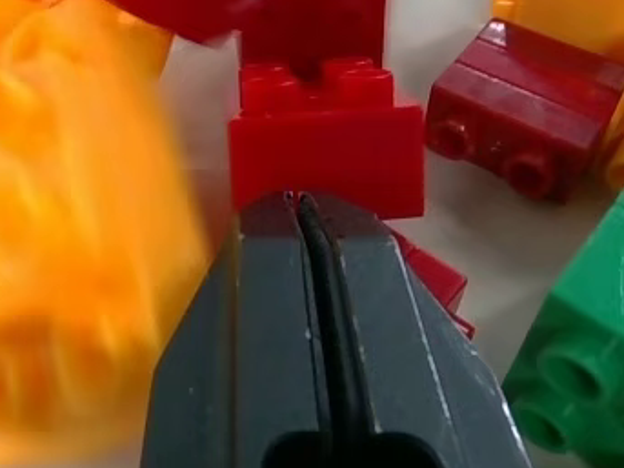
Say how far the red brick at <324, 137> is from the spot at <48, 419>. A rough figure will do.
approximately 6 cm

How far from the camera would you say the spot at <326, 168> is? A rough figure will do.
approximately 12 cm

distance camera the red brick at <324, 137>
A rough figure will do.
approximately 11 cm

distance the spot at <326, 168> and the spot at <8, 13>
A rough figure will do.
approximately 6 cm

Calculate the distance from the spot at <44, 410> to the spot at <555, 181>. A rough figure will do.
approximately 10 cm

